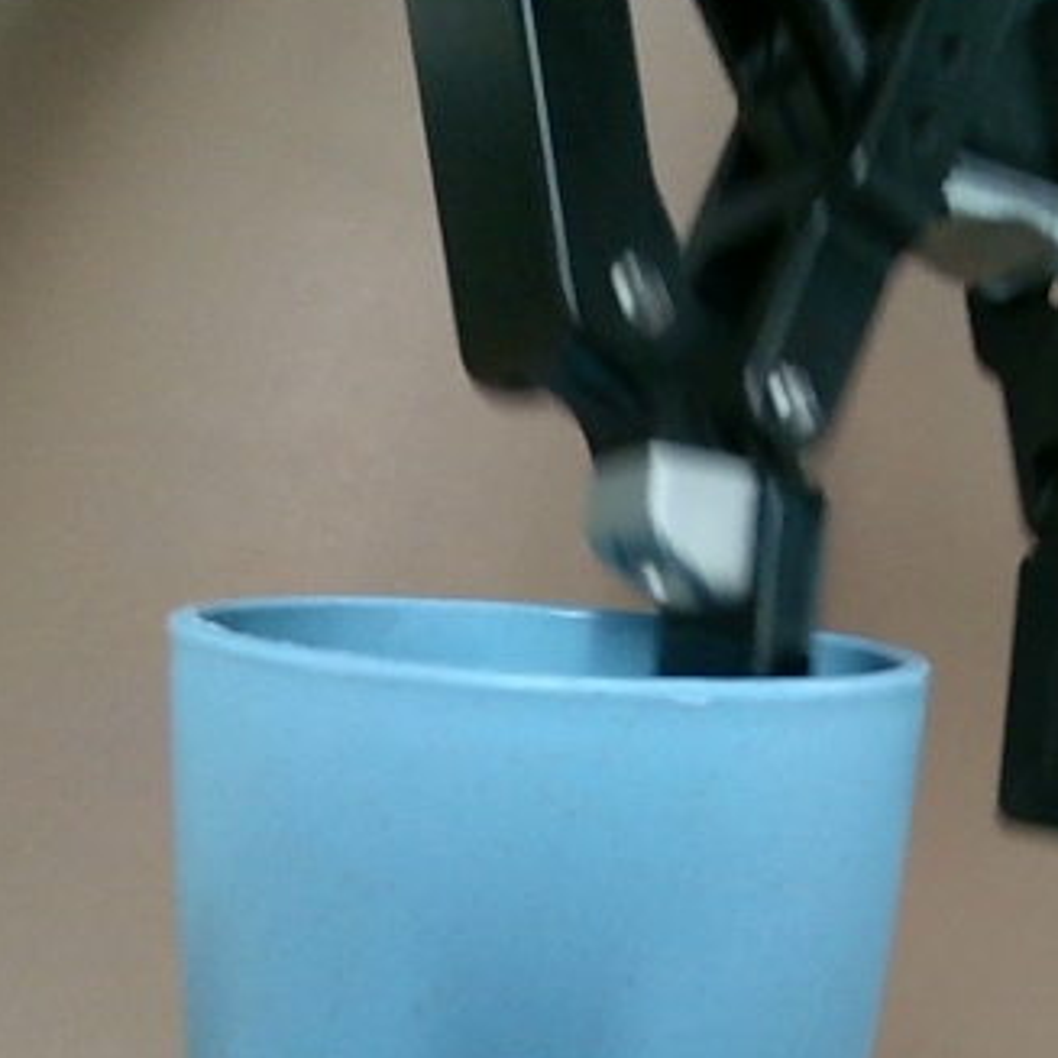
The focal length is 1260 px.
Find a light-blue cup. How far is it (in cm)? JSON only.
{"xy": [541, 910], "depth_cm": 10.5}
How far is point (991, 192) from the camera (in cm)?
15.2
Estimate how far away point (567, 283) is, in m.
0.128
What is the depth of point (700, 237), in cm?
14.7
